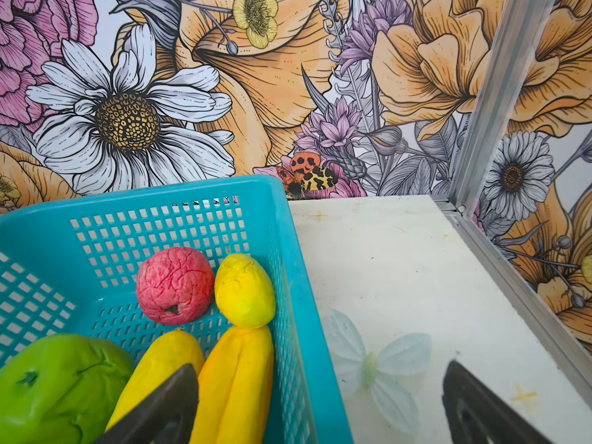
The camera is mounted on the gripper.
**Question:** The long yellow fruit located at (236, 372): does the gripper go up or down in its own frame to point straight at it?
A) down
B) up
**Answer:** A) down

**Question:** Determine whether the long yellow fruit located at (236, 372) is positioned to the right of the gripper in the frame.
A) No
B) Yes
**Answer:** A) No

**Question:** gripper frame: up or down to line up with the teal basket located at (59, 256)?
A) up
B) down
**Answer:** B) down

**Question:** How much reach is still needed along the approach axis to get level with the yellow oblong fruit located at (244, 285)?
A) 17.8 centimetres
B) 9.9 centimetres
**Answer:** B) 9.9 centimetres

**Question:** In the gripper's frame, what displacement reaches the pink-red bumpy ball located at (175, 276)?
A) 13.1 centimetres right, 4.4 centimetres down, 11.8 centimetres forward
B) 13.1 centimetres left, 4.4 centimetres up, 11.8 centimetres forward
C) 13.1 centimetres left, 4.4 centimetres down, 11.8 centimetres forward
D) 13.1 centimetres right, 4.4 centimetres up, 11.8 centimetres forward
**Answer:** C) 13.1 centimetres left, 4.4 centimetres down, 11.8 centimetres forward

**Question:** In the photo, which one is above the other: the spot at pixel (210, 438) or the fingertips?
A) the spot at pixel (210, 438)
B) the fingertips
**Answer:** B) the fingertips

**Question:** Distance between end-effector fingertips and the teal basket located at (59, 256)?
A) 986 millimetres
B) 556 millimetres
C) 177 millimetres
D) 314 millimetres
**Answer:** D) 314 millimetres

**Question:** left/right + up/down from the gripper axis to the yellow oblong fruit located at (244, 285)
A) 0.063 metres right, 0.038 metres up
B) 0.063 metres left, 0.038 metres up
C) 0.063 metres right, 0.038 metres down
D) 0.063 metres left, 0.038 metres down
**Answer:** D) 0.063 metres left, 0.038 metres down

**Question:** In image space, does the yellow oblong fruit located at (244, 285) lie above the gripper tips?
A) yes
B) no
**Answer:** A) yes

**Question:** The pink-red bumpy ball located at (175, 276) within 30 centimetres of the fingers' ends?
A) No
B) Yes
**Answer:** B) Yes

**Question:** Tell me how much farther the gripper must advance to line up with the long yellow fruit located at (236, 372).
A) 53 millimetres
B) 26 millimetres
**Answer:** A) 53 millimetres

